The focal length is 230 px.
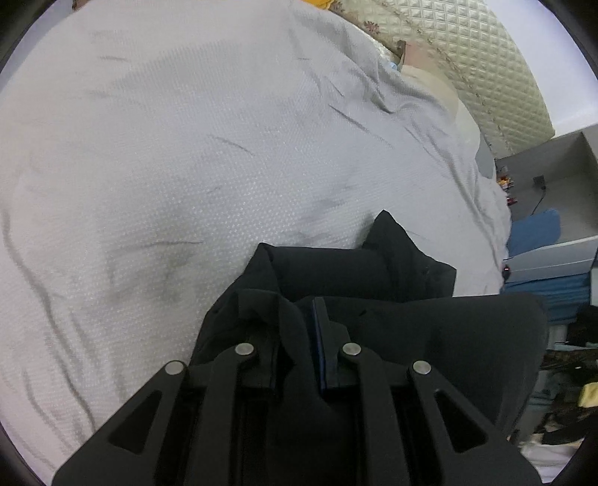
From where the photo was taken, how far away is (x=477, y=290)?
49.8cm

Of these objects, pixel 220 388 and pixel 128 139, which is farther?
pixel 128 139

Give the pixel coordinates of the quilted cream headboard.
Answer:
(467, 49)

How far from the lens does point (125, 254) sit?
17.4 cm

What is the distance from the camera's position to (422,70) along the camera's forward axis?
47.0 cm

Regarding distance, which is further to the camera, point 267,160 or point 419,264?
point 419,264

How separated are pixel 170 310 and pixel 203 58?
31.4 centimetres

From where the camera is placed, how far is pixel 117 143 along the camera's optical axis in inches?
6.98

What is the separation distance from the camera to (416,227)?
0.382 m

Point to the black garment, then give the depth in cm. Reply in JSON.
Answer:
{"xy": [392, 276], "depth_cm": 25.9}

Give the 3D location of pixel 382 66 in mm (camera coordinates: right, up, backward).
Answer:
(168, 348, -322)

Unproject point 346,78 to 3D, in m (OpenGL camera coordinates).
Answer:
(0.088, 0.292, -0.318)

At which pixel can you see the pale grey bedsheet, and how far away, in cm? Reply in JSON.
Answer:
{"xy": [186, 168], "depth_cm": 21.4}

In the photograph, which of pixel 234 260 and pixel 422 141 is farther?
pixel 422 141

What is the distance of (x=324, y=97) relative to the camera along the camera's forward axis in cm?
30.7

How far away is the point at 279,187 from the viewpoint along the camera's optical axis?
0.861 feet

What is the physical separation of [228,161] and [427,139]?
1.546ft

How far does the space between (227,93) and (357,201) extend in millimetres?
235

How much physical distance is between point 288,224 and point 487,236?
0.701 meters

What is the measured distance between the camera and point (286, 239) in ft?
0.848
